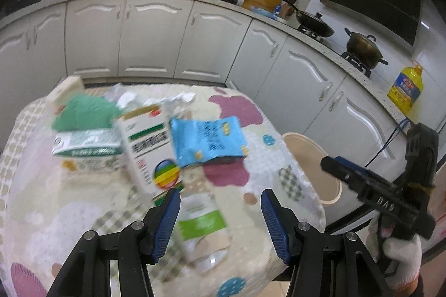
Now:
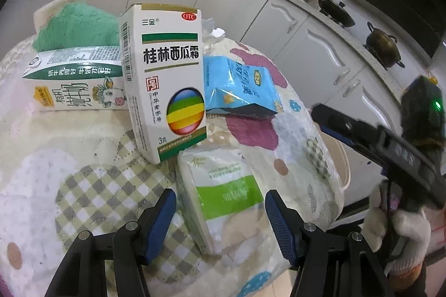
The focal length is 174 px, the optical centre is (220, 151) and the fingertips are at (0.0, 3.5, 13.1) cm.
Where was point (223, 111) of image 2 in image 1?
[198, 164]
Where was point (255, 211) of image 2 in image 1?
[220, 234]
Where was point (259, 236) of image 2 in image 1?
[229, 251]
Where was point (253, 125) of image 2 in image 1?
[225, 168]
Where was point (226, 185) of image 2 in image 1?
[198, 218]
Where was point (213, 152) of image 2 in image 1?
[189, 197]
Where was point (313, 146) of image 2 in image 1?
[286, 174]
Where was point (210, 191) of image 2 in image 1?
[187, 223]
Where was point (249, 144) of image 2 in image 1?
[221, 185]
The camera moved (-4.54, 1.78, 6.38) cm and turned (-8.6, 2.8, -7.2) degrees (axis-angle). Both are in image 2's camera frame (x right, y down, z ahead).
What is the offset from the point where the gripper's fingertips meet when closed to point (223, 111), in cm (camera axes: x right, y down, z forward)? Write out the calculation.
Same point in image 1: (198, 164)
Lens distortion: small
Without the rotation = (198, 164) rotated by (8.6, -2.8, 7.2) degrees = (189, 134)
Parallax in x = 189 − 223 = -34 px
Pixels from centre = 189 − 220 = -31 px
Depth = (focal length × move right − pixels from centre × move ahead) ÷ parallax = (174 × (-4.54) − (-31) × 6.38) ÷ (-34) = (-789.96 − (-197.78)) ÷ (-34) = -592.18 ÷ (-34) = 17.4 cm
Right of the camera = (x − centre x) × depth ÷ focal length = (223 − 220) × 17.4 ÷ 174 = 0.3 cm
Down from the camera = (y − centre y) × depth ÷ focal length = (111 − 151) × 17.4 ÷ 174 = -4.0 cm
From the fingertips = (right, down, depth) − fingertips = (0.3, -4.0, 17.4) − (0.0, 3.5, 13.1) = (0.3, -7.5, 4.3) cm
If I closed now, would that point be between the fingertips? no
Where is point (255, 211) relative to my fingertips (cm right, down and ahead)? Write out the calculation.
Same point in image 1: (220, 234)
Lens distortion: small
Without the rotation = (220, 234) rotated by (8.6, -2.8, 7.2) degrees = (203, 203)
Parallax in x = 203 − 255 = -52 px
Pixels from centre = 203 − 220 = -17 px
Depth = (focal length × move right − pixels from centre × move ahead) ÷ parallax = (174 × (-4.54) − (-17) × 6.38) ÷ (-52) = (-789.96 − (-108.46)) ÷ (-52) = -681.5 ÷ (-52) = 13.1 cm
Right of the camera ≈ 2.8 cm
Down from the camera ≈ 4.8 cm
From the fingertips = (right, down, depth) − fingertips = (2.8, 4.8, 13.1) − (0.0, 3.5, 13.1) = (2.8, 1.3, 0.0) cm
If I closed now, would that point be between the fingertips? maybe
